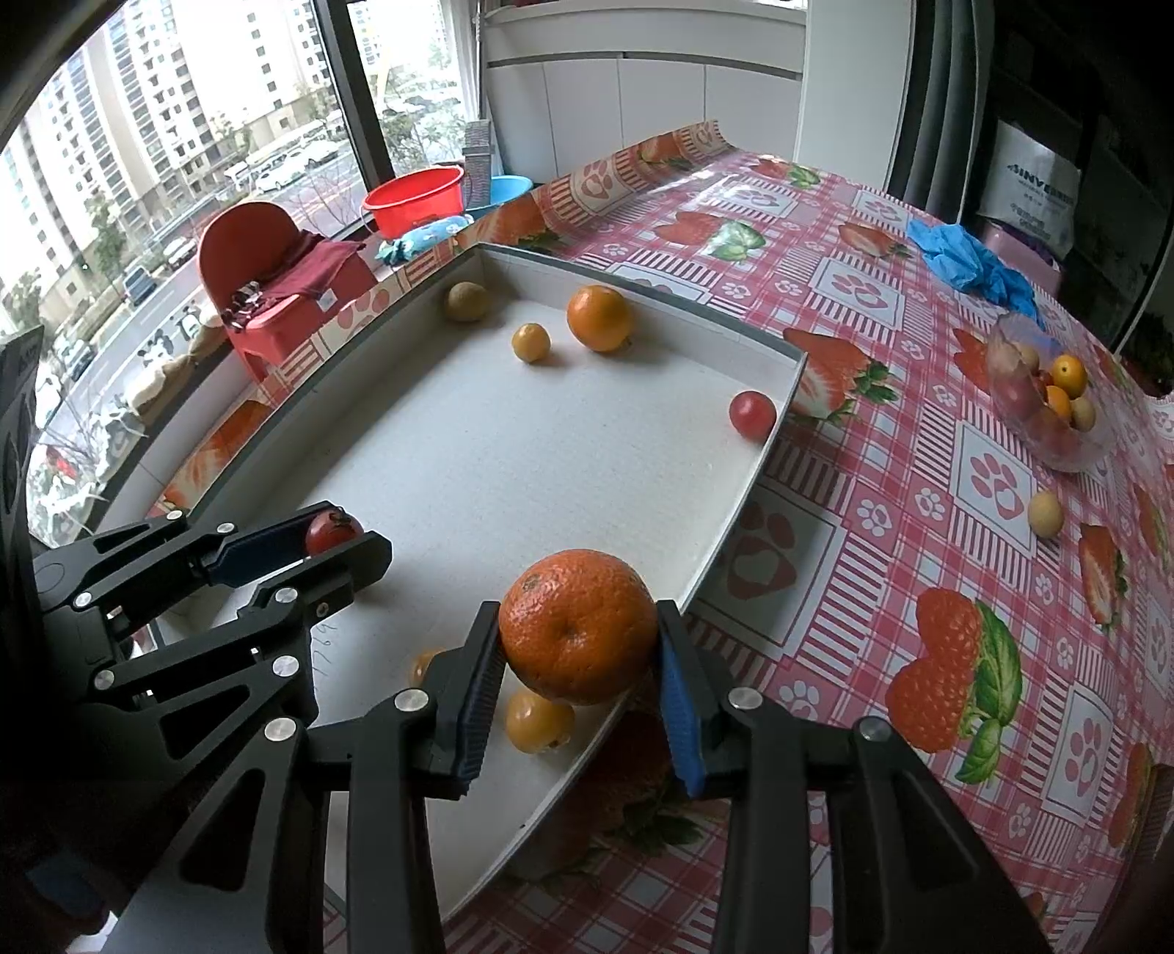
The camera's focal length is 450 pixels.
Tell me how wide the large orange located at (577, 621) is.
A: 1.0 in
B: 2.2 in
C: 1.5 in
C
